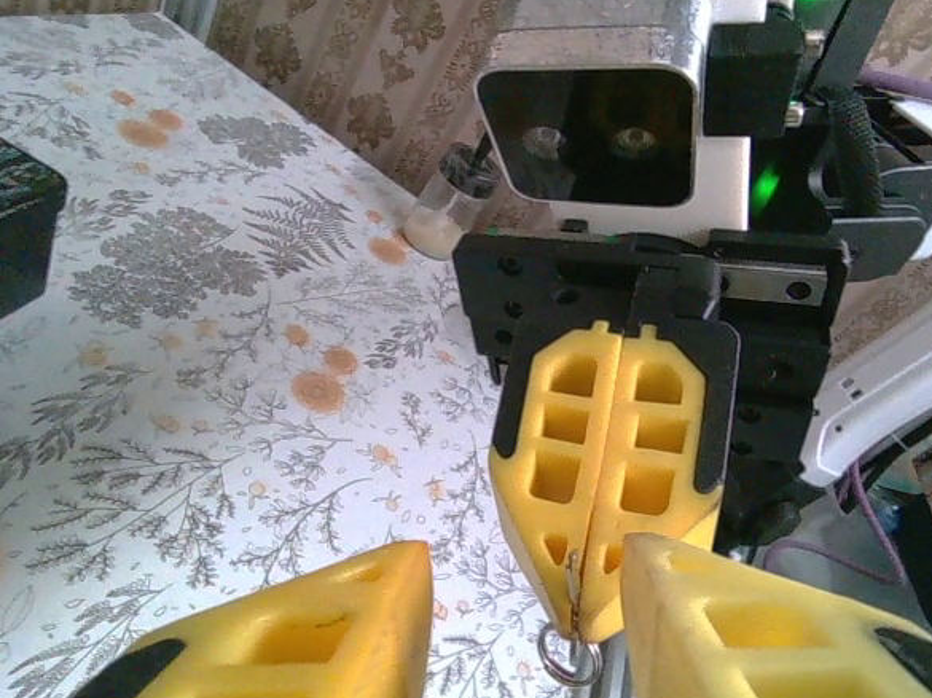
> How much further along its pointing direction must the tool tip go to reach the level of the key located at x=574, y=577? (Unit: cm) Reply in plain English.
Along where the gripper points, the separation between its tips and the key located at x=574, y=577 is 2.0 centimeters.
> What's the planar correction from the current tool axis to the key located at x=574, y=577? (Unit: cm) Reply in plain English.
To line the gripper up with the key located at x=574, y=577 in its own frame, it should move 1.0 centimeters right and 2.4 centimeters down.
